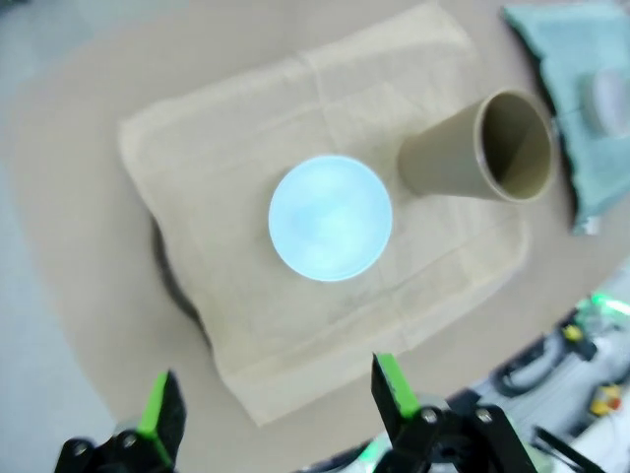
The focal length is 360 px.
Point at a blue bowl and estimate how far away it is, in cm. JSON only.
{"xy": [330, 218], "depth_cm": 33.0}
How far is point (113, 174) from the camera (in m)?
0.337
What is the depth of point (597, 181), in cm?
42.2
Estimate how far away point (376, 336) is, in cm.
38.0
